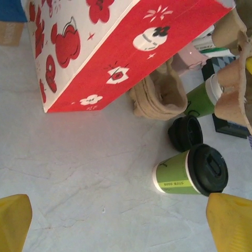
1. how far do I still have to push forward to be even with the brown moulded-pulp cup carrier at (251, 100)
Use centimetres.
20.4 cm
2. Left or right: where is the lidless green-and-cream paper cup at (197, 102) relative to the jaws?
right
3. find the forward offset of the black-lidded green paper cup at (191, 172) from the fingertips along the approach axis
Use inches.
7.6 in
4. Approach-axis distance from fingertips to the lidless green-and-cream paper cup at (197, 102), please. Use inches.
15.4 in
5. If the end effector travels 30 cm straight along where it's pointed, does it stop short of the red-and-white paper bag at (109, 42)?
no
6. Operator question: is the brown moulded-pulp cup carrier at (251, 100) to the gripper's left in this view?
no
